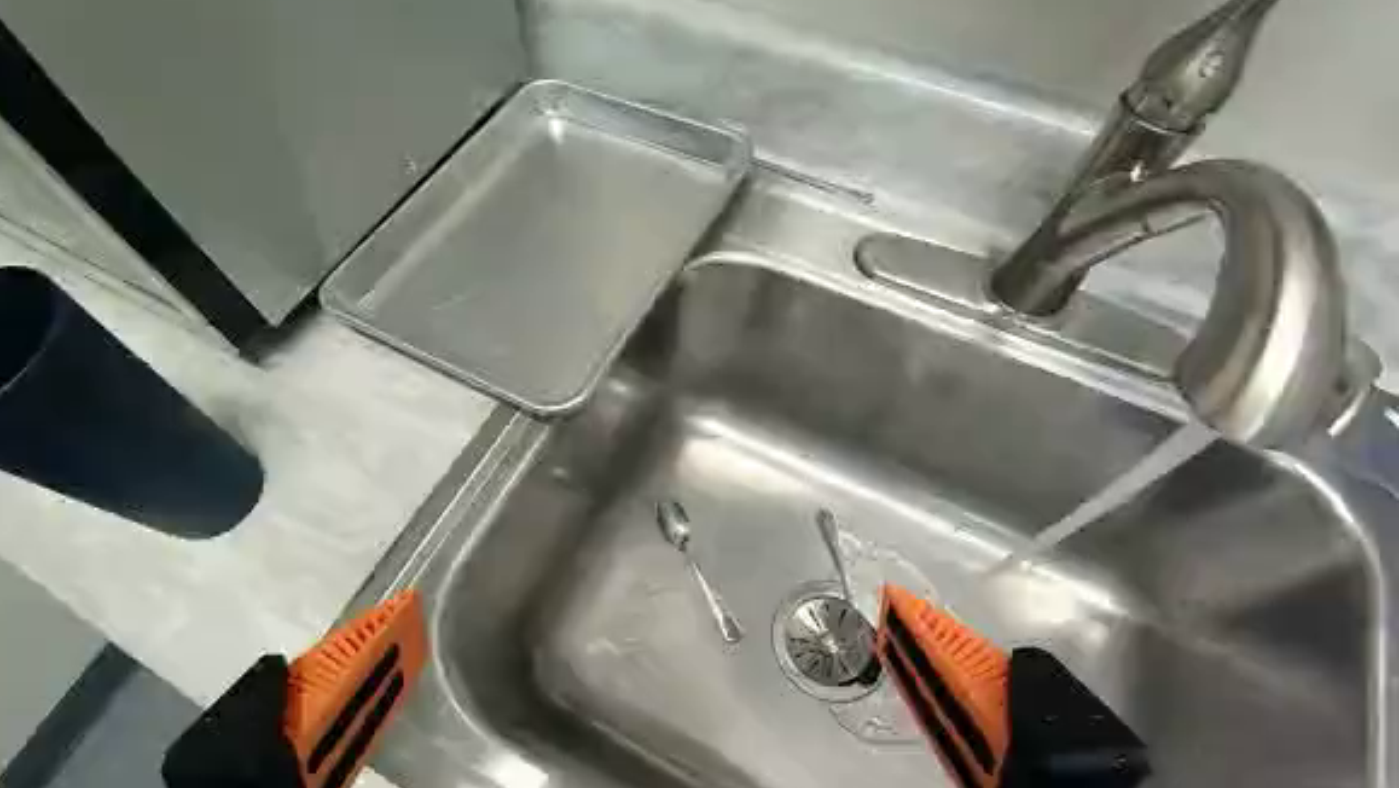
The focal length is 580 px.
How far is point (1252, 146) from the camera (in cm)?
38.9
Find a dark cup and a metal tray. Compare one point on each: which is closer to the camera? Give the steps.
Dark cup: at (59, 419), depth ≈ 25.8 cm
Metal tray: at (520, 264), depth ≈ 49.2 cm
Depths: 25.8 < 49.2
Answer: dark cup
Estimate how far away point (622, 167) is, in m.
0.538
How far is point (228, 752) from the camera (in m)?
0.110
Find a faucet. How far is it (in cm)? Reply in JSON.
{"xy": [1262, 366], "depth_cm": 21.1}
